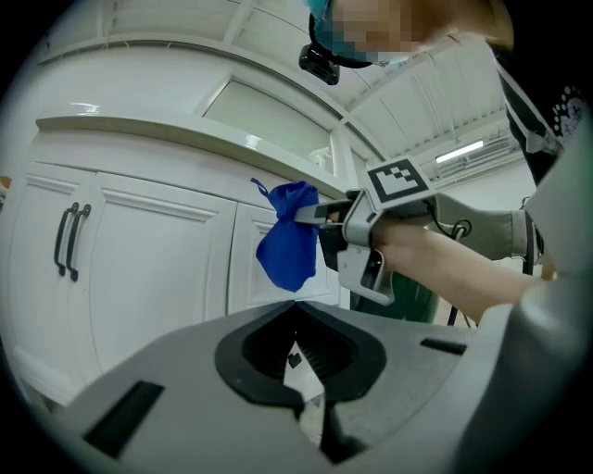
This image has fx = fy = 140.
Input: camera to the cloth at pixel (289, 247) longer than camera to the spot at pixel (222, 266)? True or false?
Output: false
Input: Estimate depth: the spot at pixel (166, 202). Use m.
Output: 0.179 meters
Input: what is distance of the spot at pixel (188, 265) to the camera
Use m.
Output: 0.189 meters
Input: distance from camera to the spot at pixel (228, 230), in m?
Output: 0.233 meters
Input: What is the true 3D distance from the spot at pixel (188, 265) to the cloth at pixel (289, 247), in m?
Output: 0.166 meters
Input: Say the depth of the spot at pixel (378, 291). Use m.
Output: 0.122 meters
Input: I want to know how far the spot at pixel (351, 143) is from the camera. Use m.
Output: 2.112 meters
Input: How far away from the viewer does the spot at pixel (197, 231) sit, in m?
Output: 0.207 meters
